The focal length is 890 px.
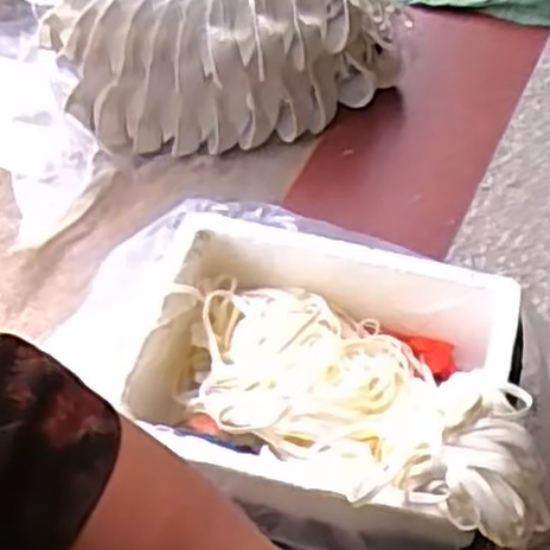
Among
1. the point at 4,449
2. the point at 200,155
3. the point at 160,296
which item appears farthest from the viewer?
the point at 200,155

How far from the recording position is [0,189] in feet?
4.055

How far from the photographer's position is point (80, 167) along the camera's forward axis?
3.971 feet

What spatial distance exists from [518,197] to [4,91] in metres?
0.703

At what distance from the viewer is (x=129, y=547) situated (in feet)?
1.098

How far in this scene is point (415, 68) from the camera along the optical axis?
4.245 ft

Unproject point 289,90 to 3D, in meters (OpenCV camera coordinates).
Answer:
(0.022, -0.239, 1.173)

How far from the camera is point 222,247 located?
0.895 m

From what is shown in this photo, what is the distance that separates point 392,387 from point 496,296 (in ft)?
0.438

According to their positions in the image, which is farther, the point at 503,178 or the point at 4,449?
the point at 503,178

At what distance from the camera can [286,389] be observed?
81.1 cm

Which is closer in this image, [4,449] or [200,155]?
[4,449]

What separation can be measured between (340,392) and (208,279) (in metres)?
0.205

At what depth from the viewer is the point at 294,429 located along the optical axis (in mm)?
788

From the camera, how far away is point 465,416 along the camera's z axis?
70.3cm

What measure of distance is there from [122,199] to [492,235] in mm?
487

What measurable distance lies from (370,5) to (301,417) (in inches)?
25.38

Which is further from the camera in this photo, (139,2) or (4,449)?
(139,2)

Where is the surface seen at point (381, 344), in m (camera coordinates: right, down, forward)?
(0.106, 0.069, 0.877)

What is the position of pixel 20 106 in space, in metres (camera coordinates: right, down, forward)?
(-0.332, -0.224, 1.257)

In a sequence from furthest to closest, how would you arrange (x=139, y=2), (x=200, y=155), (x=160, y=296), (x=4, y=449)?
(x=200, y=155)
(x=139, y=2)
(x=160, y=296)
(x=4, y=449)

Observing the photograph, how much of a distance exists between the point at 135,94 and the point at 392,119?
1.108 feet

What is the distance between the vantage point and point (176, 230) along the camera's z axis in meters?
0.887
